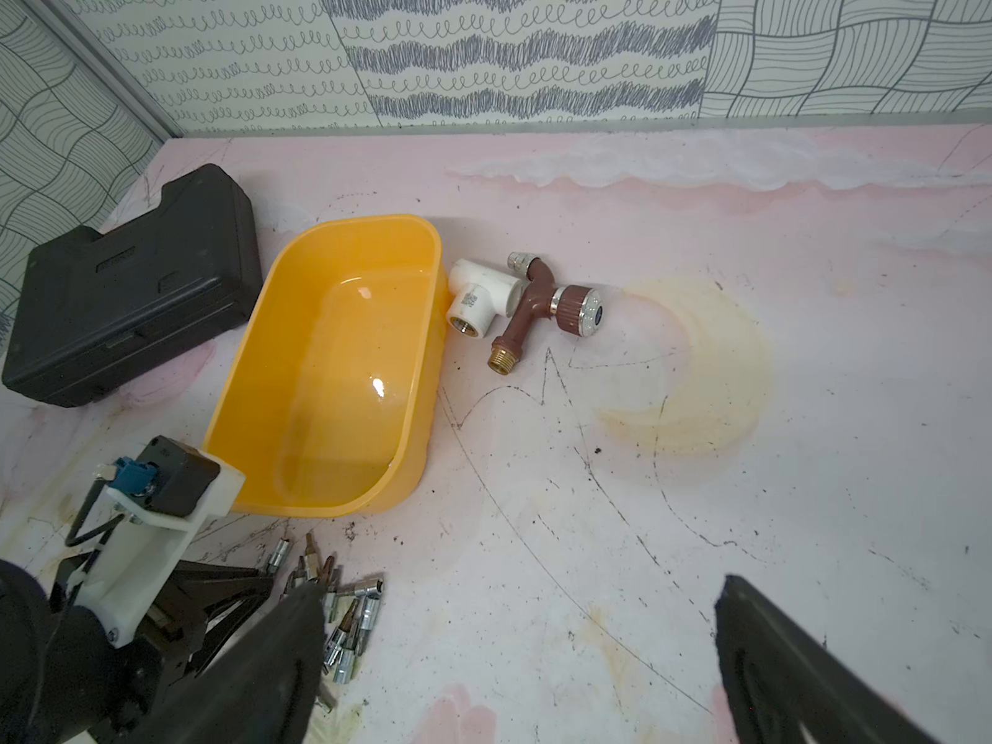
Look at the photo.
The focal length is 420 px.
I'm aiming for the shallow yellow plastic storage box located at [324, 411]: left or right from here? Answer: My answer: left.
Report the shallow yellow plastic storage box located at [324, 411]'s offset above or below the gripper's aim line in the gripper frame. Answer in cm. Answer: The gripper should go 11.7 centimetres down.
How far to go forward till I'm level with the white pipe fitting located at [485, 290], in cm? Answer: About 28.7 centimetres, forward only.
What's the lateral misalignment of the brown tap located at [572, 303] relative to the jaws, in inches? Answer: My estimate is 1.7 inches to the right.
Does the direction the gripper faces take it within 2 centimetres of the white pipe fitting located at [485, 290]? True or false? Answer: false
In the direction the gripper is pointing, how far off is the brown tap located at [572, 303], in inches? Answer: That'd be 10.2 inches.
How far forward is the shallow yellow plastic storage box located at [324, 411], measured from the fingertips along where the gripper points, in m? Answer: About 0.255 metres.
